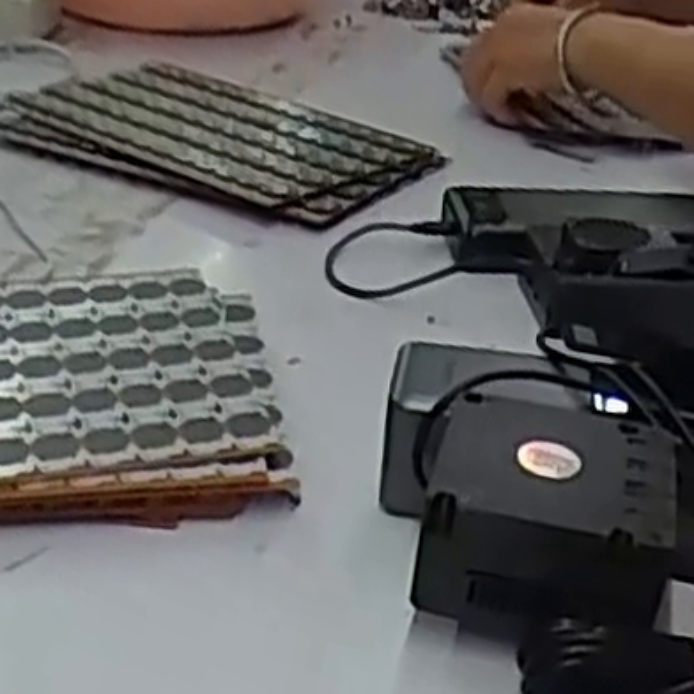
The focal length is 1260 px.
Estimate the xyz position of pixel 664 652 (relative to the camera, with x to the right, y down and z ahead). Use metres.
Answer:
(0.095, 0.091, 0.371)

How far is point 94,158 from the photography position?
791 mm

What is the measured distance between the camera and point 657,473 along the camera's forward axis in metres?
0.401

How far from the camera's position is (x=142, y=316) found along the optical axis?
22.04 inches

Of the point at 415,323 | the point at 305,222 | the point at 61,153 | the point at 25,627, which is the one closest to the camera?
the point at 25,627

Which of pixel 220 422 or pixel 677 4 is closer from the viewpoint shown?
pixel 220 422

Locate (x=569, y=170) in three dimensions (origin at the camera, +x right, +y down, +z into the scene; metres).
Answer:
(0.148, -0.117, 0.842)

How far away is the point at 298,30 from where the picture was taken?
3.823 ft

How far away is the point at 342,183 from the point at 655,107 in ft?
0.702

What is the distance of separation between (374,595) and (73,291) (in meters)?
0.224

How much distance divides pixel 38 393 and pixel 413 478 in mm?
155

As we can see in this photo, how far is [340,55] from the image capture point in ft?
3.677

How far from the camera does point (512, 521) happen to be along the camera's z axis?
1.231ft

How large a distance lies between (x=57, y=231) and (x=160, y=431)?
10.07 inches

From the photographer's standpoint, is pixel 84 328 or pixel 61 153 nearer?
pixel 84 328

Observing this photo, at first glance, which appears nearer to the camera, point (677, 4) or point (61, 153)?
point (61, 153)

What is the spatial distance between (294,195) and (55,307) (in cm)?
21.1

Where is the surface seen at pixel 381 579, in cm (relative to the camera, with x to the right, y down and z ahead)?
(1.2, 8.3, 44.4)

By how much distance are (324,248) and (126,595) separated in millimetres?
293

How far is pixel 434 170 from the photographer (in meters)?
0.807

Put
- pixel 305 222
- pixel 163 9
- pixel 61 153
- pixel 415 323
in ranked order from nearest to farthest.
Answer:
pixel 415 323 → pixel 305 222 → pixel 61 153 → pixel 163 9

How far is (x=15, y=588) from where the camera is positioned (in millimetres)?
426

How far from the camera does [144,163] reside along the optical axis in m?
0.784
